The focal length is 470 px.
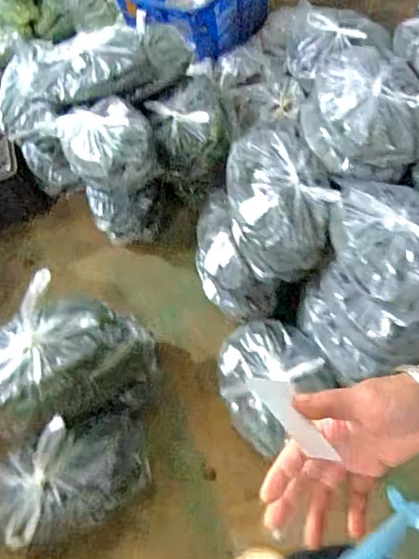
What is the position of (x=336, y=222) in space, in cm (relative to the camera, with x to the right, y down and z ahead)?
(29.7, -13.3, 104.8)

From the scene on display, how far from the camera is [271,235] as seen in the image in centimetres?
108.8

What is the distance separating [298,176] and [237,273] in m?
0.319

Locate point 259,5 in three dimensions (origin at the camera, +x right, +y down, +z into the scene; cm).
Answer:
(21.4, -120.3, 188.9)

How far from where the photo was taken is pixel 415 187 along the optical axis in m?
1.045

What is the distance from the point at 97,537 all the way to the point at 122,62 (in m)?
1.173

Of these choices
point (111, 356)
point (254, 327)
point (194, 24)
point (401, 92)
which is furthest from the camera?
point (194, 24)

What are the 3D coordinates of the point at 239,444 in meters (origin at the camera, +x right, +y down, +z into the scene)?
(0.091, 0.425, 1.329)

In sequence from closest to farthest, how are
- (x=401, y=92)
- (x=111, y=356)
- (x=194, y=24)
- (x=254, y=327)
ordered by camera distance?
(x=401, y=92) < (x=111, y=356) < (x=254, y=327) < (x=194, y=24)

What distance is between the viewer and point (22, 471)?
1.189 metres

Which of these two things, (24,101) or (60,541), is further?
(24,101)

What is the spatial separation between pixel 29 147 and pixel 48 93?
251 mm

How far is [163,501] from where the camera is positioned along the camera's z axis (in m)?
1.241

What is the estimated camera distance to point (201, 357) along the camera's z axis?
56.06 inches

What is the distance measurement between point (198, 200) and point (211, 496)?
2.612ft

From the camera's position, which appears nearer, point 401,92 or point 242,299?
point 401,92

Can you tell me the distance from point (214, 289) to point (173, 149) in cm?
41.5

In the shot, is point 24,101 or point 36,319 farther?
point 24,101

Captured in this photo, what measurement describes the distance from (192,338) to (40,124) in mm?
765

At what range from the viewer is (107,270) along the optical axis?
1.588 metres

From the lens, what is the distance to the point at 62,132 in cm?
133.4

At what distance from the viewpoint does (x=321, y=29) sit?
56.87 inches

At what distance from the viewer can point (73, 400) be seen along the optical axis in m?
1.241
